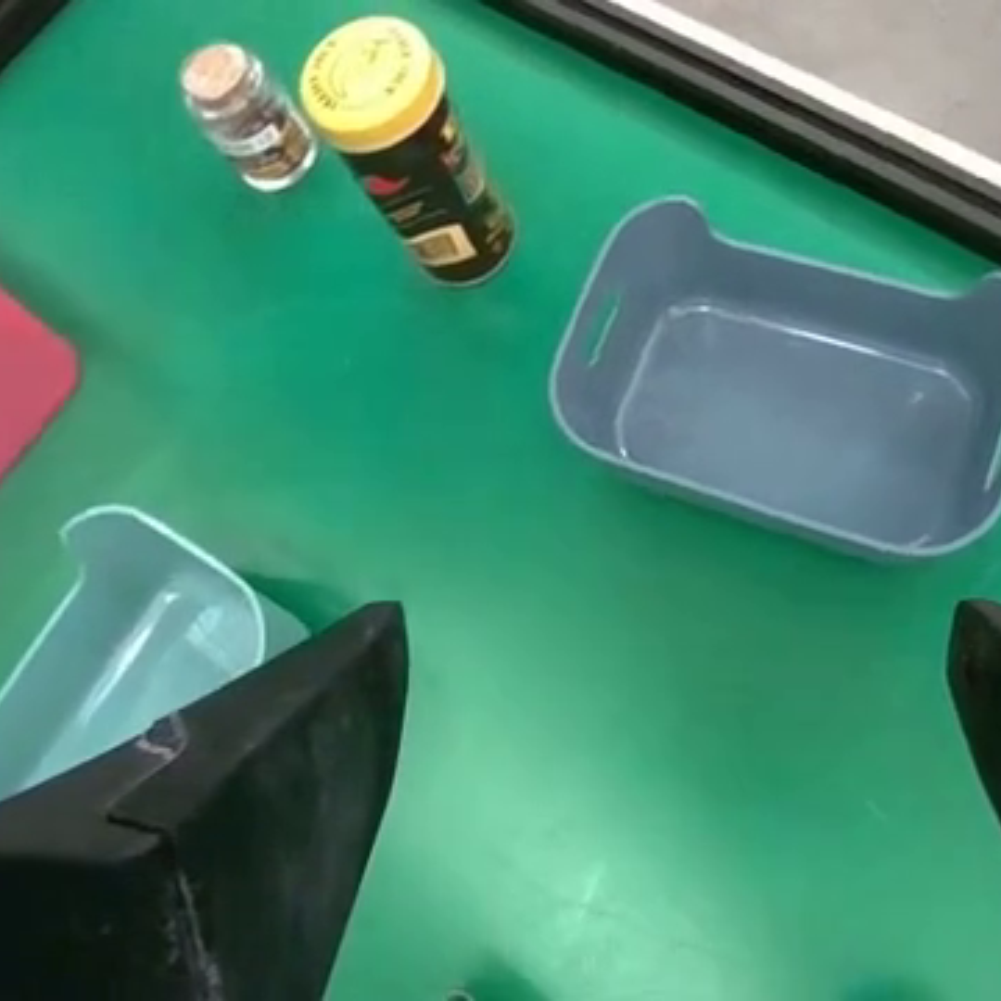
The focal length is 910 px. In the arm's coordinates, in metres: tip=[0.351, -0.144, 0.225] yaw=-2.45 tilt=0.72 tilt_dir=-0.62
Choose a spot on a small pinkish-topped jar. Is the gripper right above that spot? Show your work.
Small pinkish-topped jar: pixel (232, 112)
Going straight down, the gripper lands at: (788, 756)
Offset right in the image ≈ -0.222 m
Offset up in the image ≈ 0.272 m
Image right, in the arm's axes = (cos(yaw), sin(yaw)) = (cos(-2.45), sin(-2.45)) = (-0.770, -0.638)
Image up, in the arm's axes = (-sin(yaw), cos(yaw)) = (0.638, -0.770)
Move = offset right * image right + offset up * image up = -0.222 * (-0.770, -0.638) + 0.272 * (0.638, -0.770) = (0.344, -0.068) m
New position = tip + move = (0.351, -0.144) + (0.344, -0.068) = (0.695, -0.212) m
Distance to move = sqrt(0.344^2 + (-0.068)^2) = 0.351 m
Lined up (within 0.02 m)? 0.351 >= 0.02, so no
